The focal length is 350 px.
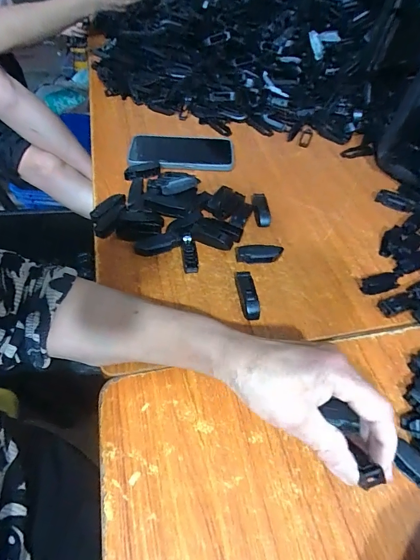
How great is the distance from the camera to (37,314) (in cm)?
29.9

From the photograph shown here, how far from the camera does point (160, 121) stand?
60.2 centimetres

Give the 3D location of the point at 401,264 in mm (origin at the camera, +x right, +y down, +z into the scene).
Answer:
(231, -22, 440)

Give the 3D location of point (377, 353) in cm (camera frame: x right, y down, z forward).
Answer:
(16.6, 7.1, 37.3)

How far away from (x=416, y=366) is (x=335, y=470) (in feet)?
0.488

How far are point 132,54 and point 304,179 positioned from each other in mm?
428

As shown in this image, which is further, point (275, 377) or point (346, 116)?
point (346, 116)

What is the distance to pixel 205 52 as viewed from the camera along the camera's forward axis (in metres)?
0.628

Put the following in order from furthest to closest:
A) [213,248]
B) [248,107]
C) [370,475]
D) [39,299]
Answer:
[248,107], [213,248], [39,299], [370,475]

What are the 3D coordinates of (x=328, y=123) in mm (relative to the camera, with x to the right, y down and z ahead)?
(210, -280, 605)

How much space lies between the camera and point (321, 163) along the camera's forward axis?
0.564m

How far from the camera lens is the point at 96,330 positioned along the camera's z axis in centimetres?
30.8

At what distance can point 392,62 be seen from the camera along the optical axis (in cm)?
67.0

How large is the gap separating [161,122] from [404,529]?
24.11 inches

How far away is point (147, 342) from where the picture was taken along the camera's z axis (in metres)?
0.300

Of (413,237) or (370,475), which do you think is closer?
(370,475)

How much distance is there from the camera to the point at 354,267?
438 millimetres

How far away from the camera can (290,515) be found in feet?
0.957

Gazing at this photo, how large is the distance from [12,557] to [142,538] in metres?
0.106

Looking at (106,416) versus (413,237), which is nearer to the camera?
(106,416)

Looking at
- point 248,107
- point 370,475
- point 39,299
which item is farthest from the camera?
point 248,107

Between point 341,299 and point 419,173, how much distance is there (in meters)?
0.240

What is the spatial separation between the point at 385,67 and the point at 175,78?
423 millimetres
